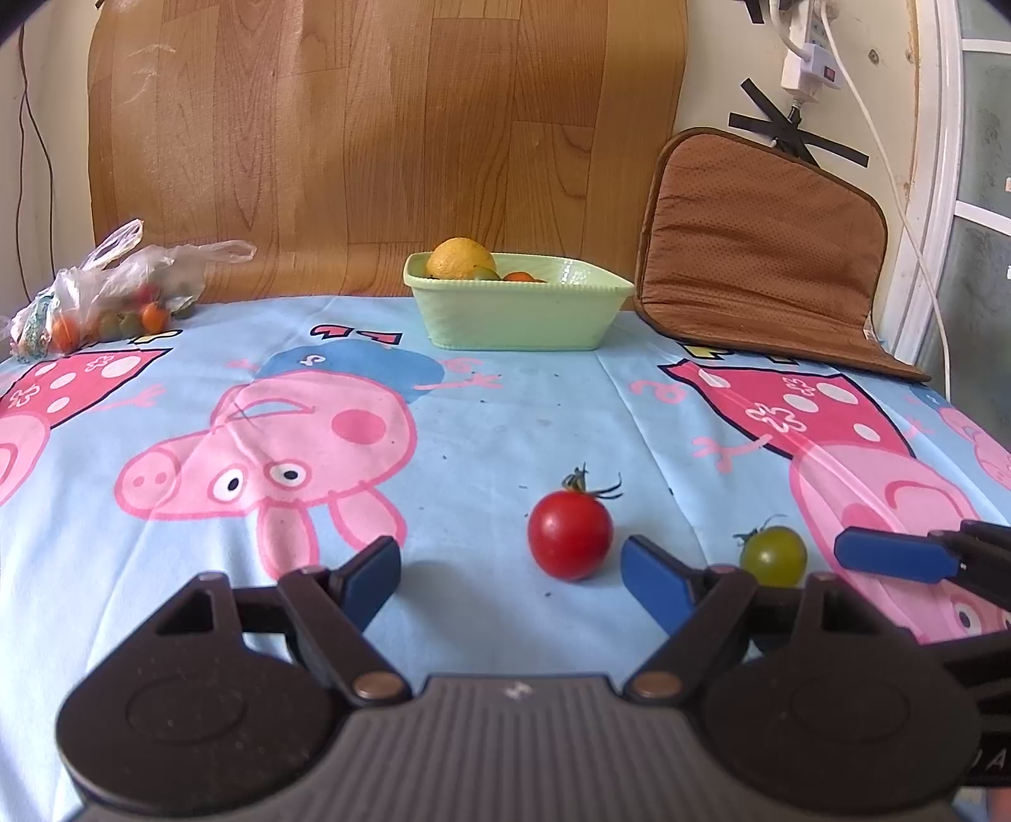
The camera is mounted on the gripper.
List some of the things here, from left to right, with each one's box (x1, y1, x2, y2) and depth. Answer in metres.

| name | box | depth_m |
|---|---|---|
| green tomato | [119, 312, 145, 340] | 0.338 |
| red tomato | [133, 283, 160, 305] | 0.341 |
| orange fruit | [140, 302, 170, 334] | 0.345 |
| light green basket | [403, 253, 634, 350] | 0.317 |
| orange fruit | [425, 237, 497, 279] | 0.368 |
| red tomato | [528, 469, 618, 581] | 0.148 |
| brown quilted cushion | [636, 130, 929, 381] | 0.477 |
| green tomato | [739, 525, 808, 587] | 0.147 |

